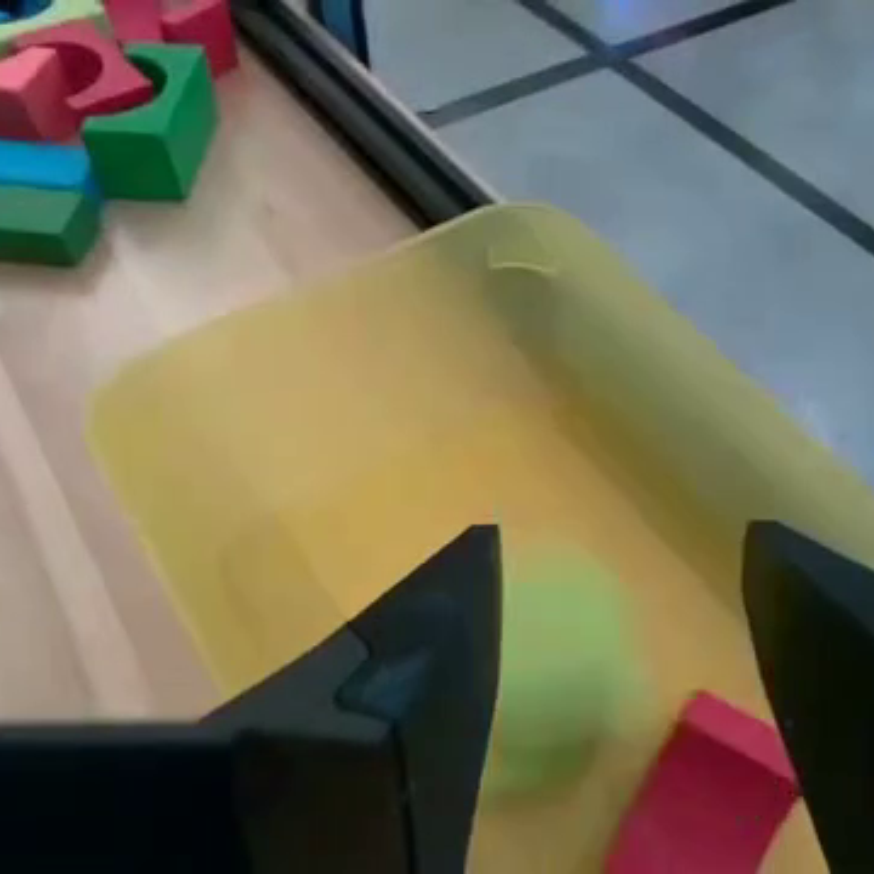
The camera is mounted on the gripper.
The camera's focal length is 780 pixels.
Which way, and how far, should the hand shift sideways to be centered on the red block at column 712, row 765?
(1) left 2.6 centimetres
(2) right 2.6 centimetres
(2) right 2.6 centimetres
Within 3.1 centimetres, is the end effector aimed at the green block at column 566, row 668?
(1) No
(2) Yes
(1) No
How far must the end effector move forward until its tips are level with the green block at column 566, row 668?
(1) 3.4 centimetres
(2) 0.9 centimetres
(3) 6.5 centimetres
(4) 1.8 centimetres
(3) 6.5 centimetres
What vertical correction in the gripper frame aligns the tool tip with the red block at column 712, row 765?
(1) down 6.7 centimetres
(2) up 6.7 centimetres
(1) down 6.7 centimetres
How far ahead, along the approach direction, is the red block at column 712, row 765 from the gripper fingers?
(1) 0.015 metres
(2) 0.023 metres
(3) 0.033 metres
(3) 0.033 metres
